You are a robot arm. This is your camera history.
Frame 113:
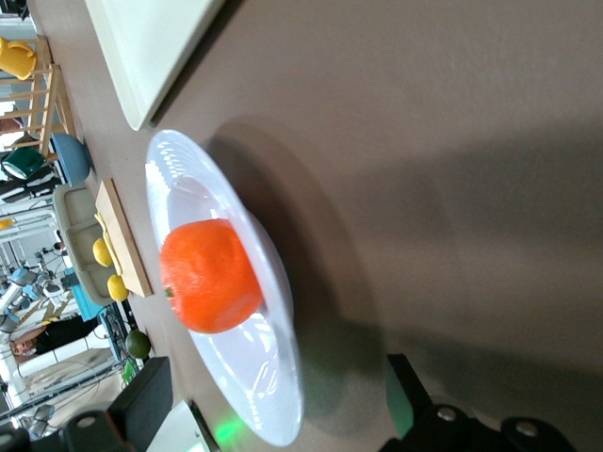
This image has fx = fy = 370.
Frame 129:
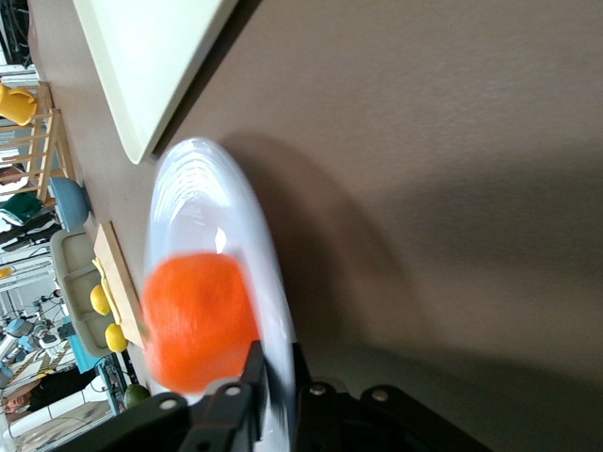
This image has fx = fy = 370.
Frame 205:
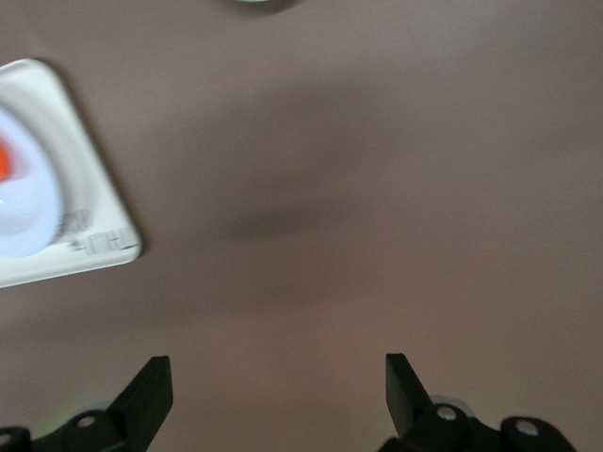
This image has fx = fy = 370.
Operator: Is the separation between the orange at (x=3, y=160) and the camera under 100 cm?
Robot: yes
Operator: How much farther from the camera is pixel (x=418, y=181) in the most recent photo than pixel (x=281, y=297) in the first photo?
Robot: 23.6 cm
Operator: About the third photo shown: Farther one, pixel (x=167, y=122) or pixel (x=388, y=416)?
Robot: pixel (x=388, y=416)
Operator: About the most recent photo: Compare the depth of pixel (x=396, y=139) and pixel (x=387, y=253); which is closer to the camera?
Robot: pixel (x=396, y=139)
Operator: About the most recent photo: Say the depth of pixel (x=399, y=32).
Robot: roughly 34.0 cm
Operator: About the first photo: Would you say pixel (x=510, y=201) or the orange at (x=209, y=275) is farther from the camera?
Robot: the orange at (x=209, y=275)
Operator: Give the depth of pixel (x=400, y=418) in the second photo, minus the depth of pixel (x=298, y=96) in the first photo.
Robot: -6.7 cm
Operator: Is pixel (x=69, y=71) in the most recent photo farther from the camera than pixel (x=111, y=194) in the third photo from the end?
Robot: no
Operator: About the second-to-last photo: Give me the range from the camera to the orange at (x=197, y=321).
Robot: roughly 16.0 cm
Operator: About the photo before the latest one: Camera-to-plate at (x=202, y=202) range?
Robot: roughly 21.0 cm
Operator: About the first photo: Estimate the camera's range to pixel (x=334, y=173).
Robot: roughly 16.2 cm
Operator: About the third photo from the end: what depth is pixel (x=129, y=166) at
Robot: roughly 51.8 cm
